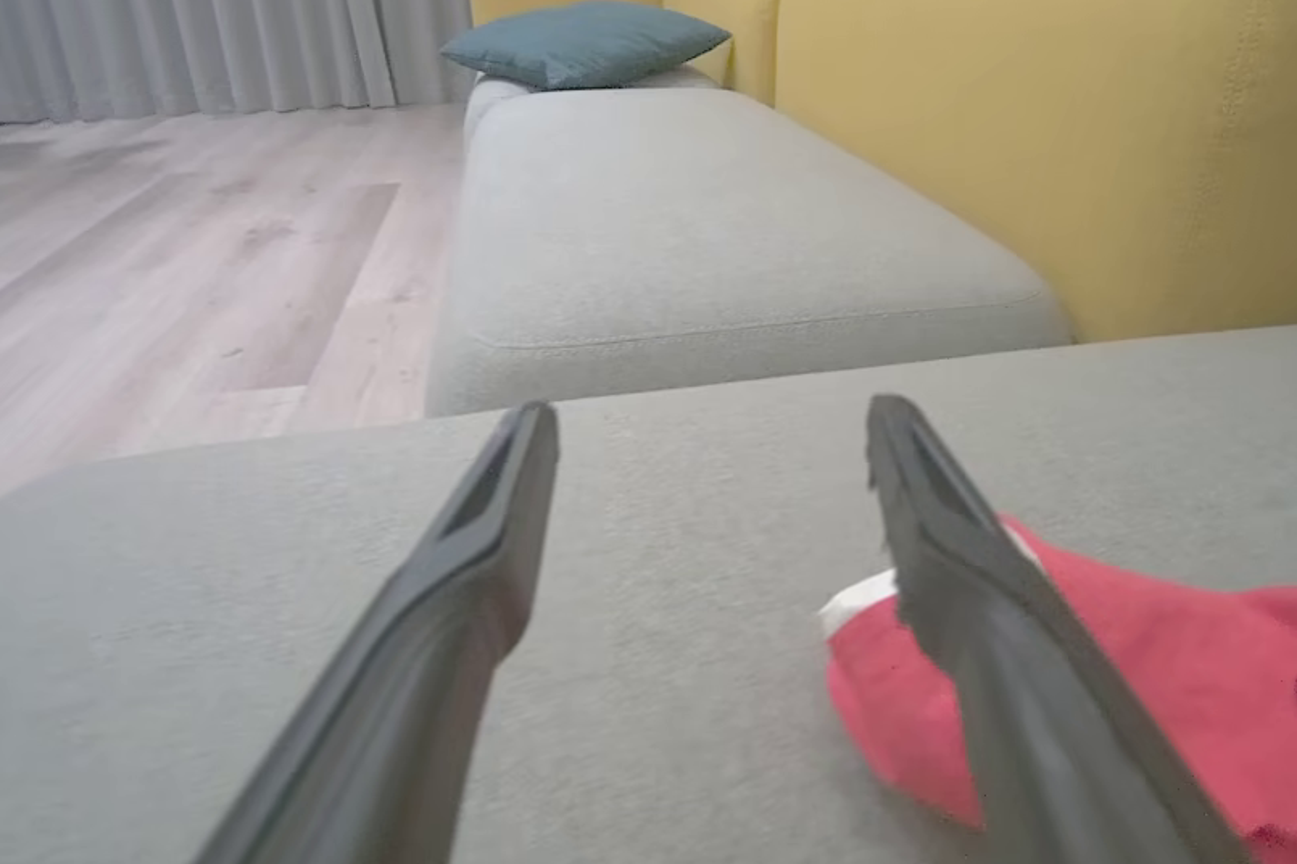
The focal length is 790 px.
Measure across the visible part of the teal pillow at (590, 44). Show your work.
Physical size ≈ 64.9 cm
Opposite edges: (442, 51), (727, 38)
Apparent size = √((727 - 442)² + (51 - 38)²) = 285 px
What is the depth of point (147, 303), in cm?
150.9
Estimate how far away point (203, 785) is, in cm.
23.5
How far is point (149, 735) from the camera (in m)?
0.253
